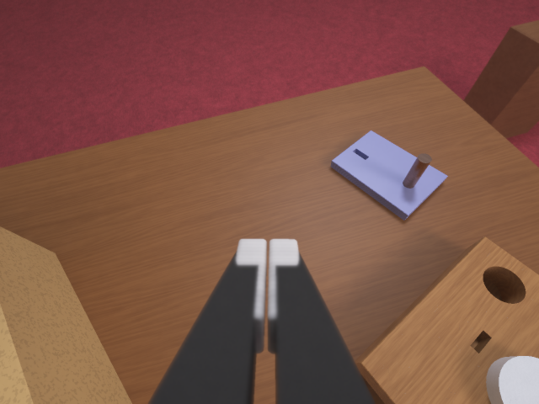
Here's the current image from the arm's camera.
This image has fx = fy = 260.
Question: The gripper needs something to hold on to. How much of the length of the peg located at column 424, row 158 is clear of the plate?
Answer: 39 mm

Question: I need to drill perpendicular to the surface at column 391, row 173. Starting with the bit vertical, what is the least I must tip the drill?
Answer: 0°

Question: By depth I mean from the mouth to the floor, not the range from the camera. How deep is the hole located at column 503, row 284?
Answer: 26 mm

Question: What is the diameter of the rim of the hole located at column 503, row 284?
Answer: 28 mm

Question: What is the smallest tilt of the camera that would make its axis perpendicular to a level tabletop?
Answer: 33°

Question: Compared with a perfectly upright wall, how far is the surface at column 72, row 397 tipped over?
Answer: 0°

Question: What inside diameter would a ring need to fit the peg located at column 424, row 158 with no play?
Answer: 12 mm

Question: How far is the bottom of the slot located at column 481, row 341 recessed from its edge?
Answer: 11 mm

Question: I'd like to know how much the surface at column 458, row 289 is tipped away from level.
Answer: 0°

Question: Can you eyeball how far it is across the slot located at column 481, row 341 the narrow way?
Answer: 6 mm

